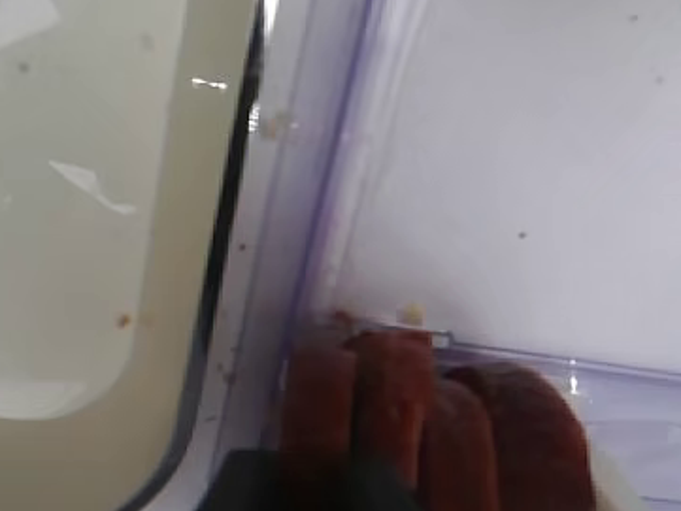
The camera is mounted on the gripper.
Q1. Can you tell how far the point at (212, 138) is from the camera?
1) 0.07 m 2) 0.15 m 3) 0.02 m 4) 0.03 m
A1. 2

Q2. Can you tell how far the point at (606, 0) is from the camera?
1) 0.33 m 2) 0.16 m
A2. 2

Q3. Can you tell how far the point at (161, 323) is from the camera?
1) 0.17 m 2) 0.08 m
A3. 1

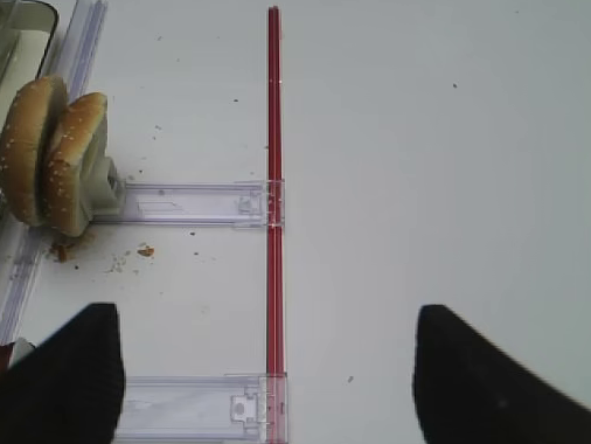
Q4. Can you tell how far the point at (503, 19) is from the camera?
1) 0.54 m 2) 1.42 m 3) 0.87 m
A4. 1

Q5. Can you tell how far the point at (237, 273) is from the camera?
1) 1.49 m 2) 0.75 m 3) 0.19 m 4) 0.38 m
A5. 4

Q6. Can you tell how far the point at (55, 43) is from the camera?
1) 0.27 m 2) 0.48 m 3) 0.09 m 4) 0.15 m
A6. 2

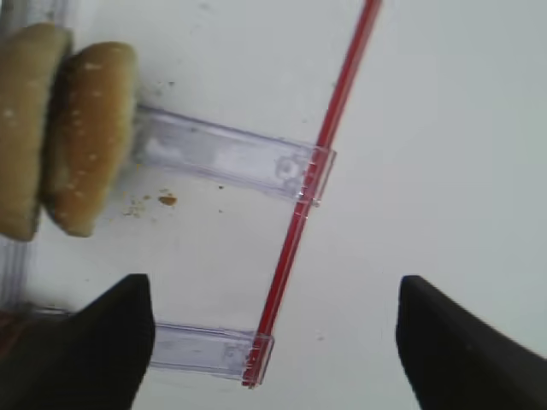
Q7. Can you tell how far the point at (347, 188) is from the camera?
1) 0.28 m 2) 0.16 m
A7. 1

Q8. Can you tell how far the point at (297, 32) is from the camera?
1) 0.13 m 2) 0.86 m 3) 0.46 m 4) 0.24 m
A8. 4

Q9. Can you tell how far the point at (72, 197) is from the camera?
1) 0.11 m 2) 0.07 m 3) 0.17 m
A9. 3

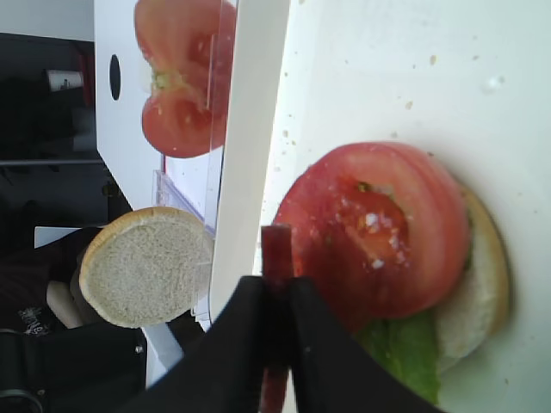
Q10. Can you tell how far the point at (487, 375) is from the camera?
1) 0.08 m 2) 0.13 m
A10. 2

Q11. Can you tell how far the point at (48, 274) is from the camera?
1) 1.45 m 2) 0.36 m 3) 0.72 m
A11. 1

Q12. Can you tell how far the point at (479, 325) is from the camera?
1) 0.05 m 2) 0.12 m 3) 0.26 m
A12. 2

